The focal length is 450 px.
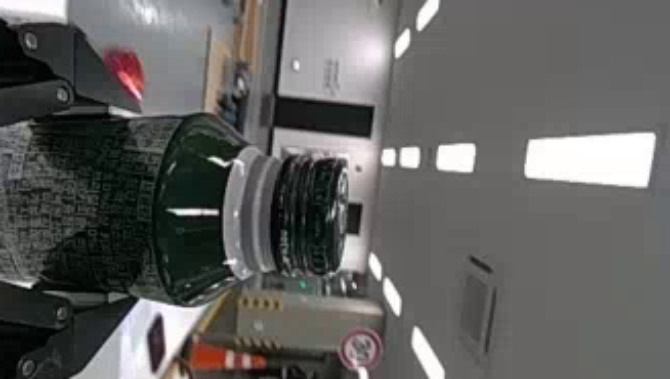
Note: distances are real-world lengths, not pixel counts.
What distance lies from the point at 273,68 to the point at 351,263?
16.641ft

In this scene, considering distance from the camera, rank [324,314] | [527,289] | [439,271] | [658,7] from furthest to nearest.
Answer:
[324,314]
[439,271]
[527,289]
[658,7]

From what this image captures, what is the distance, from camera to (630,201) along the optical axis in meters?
2.402

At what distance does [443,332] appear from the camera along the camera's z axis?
4.983 m

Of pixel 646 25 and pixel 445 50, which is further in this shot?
pixel 445 50

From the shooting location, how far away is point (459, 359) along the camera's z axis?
4.404m

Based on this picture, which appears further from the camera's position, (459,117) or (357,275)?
(357,275)

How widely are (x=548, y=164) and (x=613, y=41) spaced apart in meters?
0.889

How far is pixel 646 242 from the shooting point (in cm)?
225.2

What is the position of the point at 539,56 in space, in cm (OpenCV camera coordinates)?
(165.0, -107.6, 363.6)

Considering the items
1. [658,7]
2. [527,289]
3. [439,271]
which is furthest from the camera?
[439,271]

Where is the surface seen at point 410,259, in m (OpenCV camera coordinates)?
(1.166, 1.083, 6.871)

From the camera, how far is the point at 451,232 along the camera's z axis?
16.988 ft

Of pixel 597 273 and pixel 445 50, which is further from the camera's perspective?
pixel 445 50

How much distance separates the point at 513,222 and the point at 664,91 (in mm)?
1621

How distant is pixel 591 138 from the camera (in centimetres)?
278.0

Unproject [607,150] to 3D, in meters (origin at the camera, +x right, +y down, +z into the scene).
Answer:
(1.584, -0.226, 2.612)

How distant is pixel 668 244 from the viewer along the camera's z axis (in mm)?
2125

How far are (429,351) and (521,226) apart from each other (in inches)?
98.32

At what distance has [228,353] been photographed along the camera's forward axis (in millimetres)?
4329

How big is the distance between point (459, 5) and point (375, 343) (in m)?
4.481

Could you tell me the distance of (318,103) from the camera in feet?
34.918

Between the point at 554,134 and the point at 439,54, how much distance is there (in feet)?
12.759
